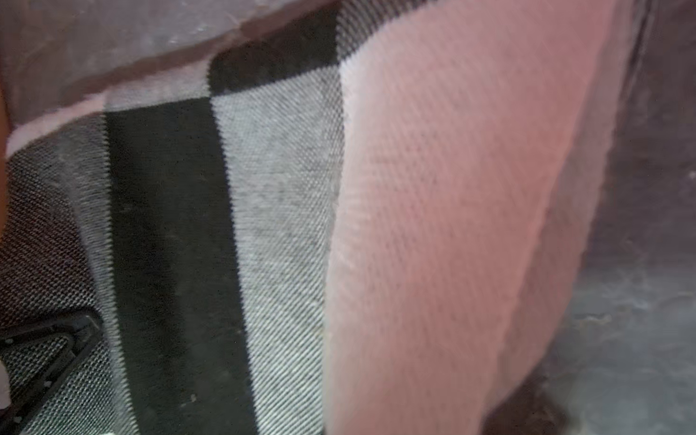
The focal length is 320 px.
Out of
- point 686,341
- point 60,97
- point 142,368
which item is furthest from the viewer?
point 60,97

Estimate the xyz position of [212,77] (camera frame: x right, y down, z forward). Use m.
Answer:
(-0.059, -0.057, 0.146)

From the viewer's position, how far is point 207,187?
15.6cm

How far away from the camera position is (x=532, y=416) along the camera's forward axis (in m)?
0.118

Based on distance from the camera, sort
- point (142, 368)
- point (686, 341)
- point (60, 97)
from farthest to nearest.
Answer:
1. point (60, 97)
2. point (142, 368)
3. point (686, 341)

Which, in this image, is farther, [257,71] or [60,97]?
[60,97]

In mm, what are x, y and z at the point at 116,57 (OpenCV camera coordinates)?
(-140, -91, 209)

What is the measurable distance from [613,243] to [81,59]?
310mm

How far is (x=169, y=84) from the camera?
16.4 cm

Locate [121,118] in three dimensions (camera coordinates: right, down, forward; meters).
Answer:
(-0.120, -0.049, 0.181)

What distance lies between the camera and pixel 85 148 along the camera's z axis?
193mm

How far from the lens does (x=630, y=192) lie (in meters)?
0.099

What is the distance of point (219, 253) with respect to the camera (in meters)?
0.155

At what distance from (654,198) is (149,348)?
0.762 feet

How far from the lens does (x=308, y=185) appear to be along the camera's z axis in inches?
4.89

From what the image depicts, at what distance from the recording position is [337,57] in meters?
0.109

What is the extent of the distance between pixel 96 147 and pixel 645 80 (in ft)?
0.825

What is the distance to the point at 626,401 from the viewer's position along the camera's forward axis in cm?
10.4

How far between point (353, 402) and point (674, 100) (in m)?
0.127

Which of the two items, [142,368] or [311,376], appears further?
[142,368]

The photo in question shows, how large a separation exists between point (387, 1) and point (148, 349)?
0.192m

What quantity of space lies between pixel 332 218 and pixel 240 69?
0.233 feet

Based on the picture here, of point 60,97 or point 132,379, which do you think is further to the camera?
point 60,97
